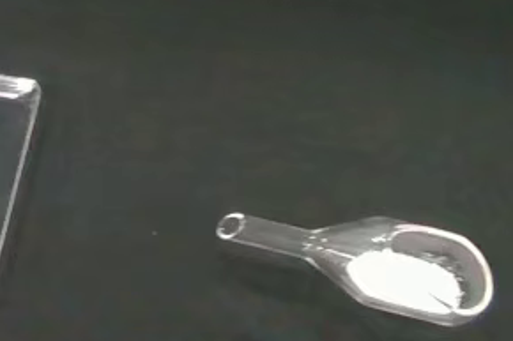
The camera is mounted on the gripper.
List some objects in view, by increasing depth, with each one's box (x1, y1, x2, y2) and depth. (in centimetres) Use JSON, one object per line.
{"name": "white powder", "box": [347, 251, 463, 314], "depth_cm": 42.8}
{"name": "glass weighing scoop", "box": [218, 214, 494, 327], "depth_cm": 43.0}

